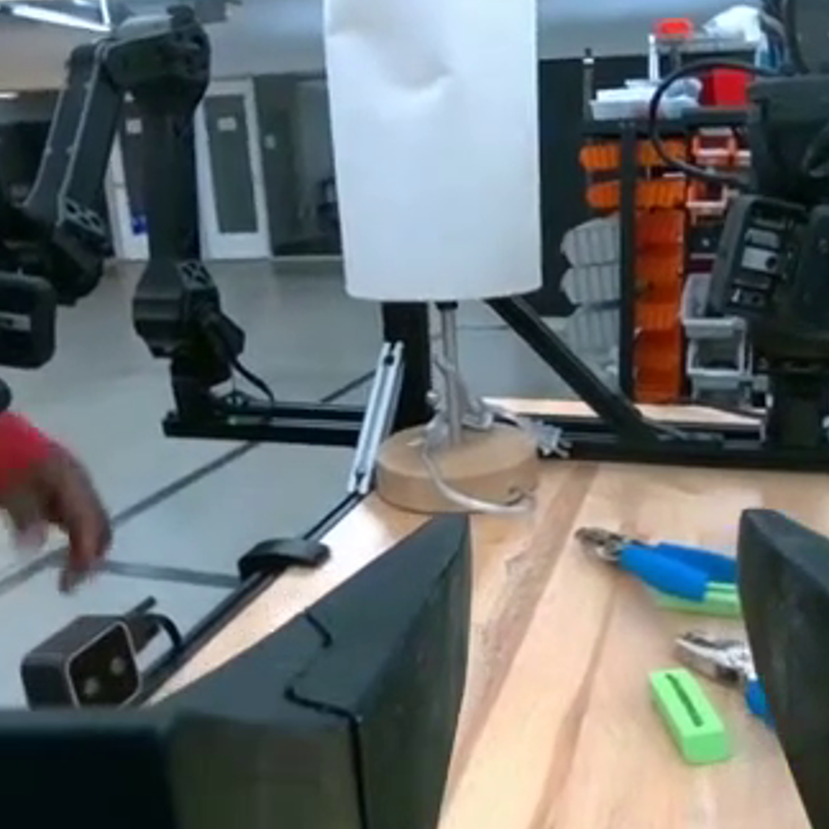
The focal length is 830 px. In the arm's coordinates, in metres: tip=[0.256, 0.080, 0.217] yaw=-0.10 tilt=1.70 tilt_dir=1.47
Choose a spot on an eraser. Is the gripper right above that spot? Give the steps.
Eraser: at (686, 712)
Going straight down, the gripper lands: below the image
Error right in the image ≈ 0.060 m
Error up in the image ≈ 0.254 m
Image right, in the arm's axes = (cos(yaw), sin(yaw)) = (cos(-0.10), sin(-0.10)) = (0.995, -0.100)
Image up, in the arm's axes = (-sin(yaw), cos(yaw)) = (0.100, 0.995)
Move = error right × image right + error up × image up = 0.060 × (0.995, -0.100) + 0.254 × (0.100, 0.995) = (0.085, 0.247) m
New position = tip + move = (0.256, 0.080) + (0.085, 0.247) = (0.341, 0.327) m
Length of the move = √(0.085² + 0.247²) = 0.261 m
Lined up (within 0.02 m)? 0.261 ≥ 0.02, so no
